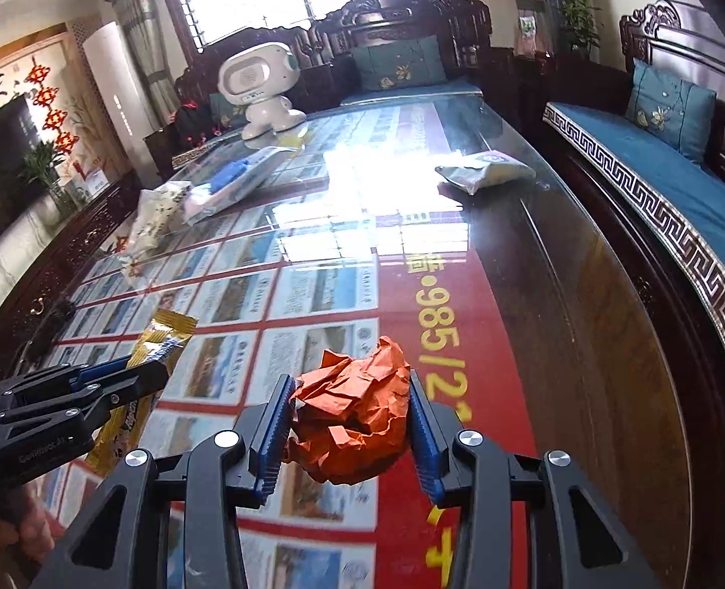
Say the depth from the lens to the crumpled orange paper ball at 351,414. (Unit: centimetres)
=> About 9.4cm.
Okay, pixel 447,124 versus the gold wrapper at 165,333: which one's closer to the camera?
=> The gold wrapper at 165,333.
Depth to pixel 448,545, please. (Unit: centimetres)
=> About 11.8cm.
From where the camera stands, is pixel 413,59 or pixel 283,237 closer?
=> Pixel 283,237.
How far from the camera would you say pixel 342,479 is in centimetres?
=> About 8.9cm.
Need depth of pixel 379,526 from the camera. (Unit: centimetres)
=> About 13.3cm.
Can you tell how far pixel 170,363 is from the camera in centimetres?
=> About 15.4cm.
